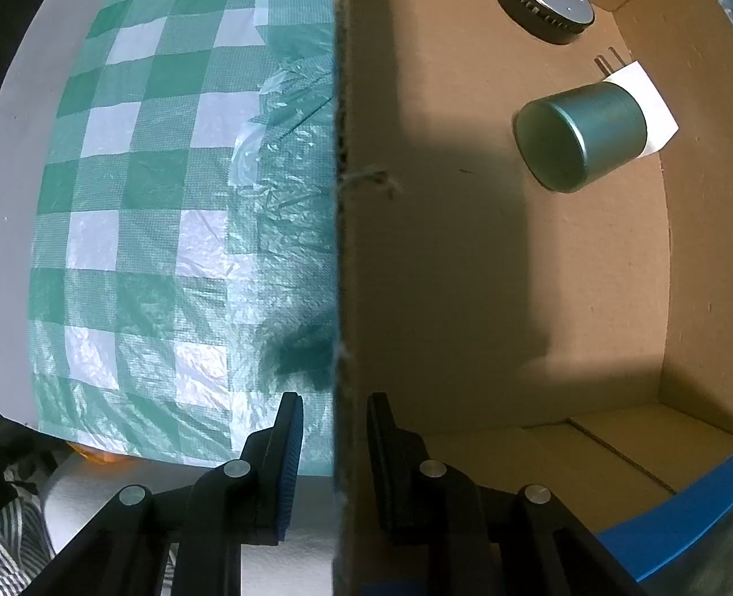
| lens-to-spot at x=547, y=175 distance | 153 mm |
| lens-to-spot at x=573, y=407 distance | 177 mm |
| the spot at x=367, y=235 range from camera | 157 mm |
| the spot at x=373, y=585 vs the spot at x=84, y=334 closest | the spot at x=373, y=585 |
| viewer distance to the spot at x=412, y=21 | 153 mm |
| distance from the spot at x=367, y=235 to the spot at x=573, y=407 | 159 mm |
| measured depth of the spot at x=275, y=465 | 77 mm |
